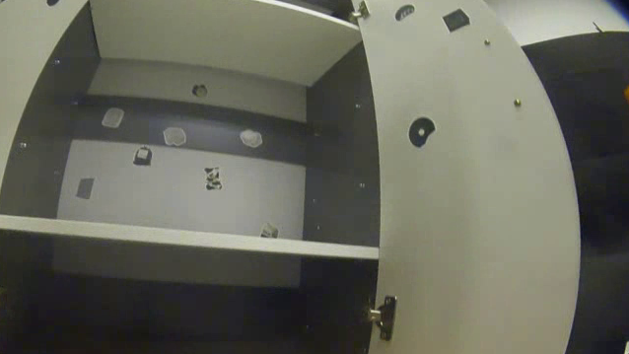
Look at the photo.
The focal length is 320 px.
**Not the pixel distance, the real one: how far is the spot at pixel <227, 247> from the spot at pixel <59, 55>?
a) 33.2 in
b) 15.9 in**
b

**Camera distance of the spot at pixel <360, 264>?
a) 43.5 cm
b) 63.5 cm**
a

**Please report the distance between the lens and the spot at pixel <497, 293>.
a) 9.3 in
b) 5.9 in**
a

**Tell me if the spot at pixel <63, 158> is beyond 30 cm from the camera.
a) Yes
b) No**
a

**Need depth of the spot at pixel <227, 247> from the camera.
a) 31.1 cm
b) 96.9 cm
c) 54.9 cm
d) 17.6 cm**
a

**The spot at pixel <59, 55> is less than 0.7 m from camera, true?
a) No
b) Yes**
b

